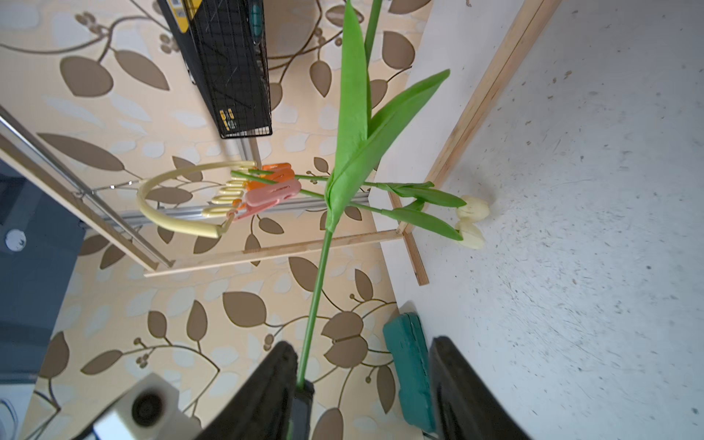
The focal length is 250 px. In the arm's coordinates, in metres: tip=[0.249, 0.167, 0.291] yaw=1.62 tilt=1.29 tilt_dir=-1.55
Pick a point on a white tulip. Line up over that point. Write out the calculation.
White tulip: pixel (475, 211)
Going straight down, the gripper lands: right of the image
Error right in the image ≈ -0.208 m
Error up in the image ≈ -0.062 m
Image right, in the arm's axes = (cos(yaw), sin(yaw)) = (cos(1.62), sin(1.62)) = (-0.049, 0.999)
Image up, in the arm's axes = (-sin(yaw), cos(yaw)) = (-0.999, -0.049)
Move = error right × image right + error up × image up = -0.208 × (-0.049, 0.999) + (-0.062) × (-0.999, -0.049) = (0.072, -0.205) m
Goal = tip + move = (0.249, 0.167) + (0.072, -0.205) = (0.321, -0.038) m
Length of the move = √(0.072² + (-0.205)²) = 0.217 m
Lined up to begin with (within 0.02 m)? 0.217 ≥ 0.02, so no
